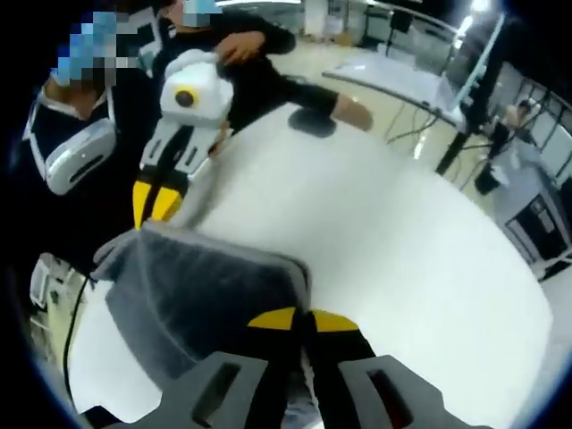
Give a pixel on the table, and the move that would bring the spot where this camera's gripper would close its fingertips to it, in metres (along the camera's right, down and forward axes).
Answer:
[402,250], offset (0.128, -0.018, 0.096)

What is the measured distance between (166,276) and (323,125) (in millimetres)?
348

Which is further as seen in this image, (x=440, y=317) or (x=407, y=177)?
(x=407, y=177)

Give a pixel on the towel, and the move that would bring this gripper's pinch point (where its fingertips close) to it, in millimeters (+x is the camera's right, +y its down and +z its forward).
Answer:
(196, 295), offset (-89, 0, -6)

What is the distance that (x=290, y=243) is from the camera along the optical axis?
0.229 meters

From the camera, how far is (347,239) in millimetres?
232

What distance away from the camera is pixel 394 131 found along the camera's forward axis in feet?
5.292

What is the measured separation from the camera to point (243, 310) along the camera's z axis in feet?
0.389

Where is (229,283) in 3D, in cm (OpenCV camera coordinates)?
(-4.9, 4.4, 12.4)

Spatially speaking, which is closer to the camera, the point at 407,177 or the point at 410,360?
the point at 410,360

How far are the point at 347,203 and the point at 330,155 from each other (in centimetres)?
9.9

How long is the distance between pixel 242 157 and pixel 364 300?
0.283 metres

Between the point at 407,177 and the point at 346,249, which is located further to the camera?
the point at 407,177

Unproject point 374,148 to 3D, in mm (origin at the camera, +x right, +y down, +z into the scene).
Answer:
(142, -139, 316)

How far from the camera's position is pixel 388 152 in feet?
1.029

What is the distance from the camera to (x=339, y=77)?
258 millimetres

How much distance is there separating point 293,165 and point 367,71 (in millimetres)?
252

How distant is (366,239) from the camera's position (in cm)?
23.2

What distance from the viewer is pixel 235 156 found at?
30.2cm
